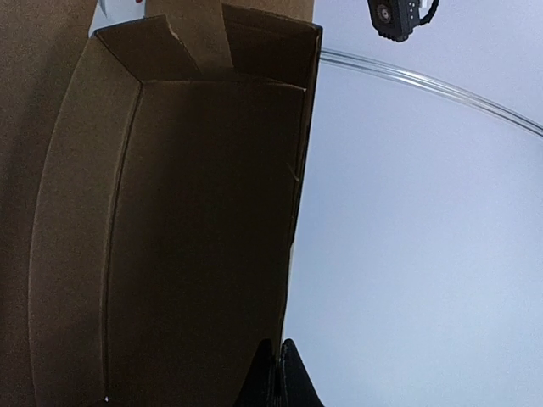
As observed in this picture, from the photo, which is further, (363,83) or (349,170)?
(363,83)

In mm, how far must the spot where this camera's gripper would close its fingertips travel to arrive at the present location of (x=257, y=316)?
29

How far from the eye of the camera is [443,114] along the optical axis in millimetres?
664

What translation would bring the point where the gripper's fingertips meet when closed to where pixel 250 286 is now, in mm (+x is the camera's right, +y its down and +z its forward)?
(-11, -16, 30)

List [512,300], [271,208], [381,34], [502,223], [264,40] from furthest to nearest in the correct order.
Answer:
1. [502,223]
2. [512,300]
3. [381,34]
4. [271,208]
5. [264,40]

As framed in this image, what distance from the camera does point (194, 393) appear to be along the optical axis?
119mm

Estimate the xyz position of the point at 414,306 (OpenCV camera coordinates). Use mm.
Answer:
(285, 211, 511)

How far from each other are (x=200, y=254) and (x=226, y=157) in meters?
0.05

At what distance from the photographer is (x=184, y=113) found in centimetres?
13.3

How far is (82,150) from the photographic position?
0.10 meters

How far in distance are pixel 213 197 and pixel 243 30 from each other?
2.87 inches

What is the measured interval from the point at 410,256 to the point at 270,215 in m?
0.52

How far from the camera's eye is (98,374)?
0.12 meters

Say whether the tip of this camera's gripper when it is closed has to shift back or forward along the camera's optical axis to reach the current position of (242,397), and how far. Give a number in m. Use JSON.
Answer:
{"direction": "back", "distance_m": 0.033}

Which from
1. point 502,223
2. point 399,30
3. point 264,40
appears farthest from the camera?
point 502,223

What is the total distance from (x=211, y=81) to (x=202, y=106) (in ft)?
0.05

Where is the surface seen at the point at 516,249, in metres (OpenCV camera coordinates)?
(0.614, 0.121, 0.544)

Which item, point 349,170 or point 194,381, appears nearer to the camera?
point 194,381

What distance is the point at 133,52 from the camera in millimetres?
110

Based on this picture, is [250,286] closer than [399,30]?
Yes

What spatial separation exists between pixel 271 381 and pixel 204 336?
6.0 cm

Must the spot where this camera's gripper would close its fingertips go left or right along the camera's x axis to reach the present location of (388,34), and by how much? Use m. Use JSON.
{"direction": "right", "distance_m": 0.086}

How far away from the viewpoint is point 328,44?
2.143ft

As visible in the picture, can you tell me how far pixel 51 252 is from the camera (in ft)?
0.30

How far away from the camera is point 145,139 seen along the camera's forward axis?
13.3cm

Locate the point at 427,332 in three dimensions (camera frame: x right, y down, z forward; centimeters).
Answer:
(31.5, 26.7, 49.2)

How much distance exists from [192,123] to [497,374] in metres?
0.78
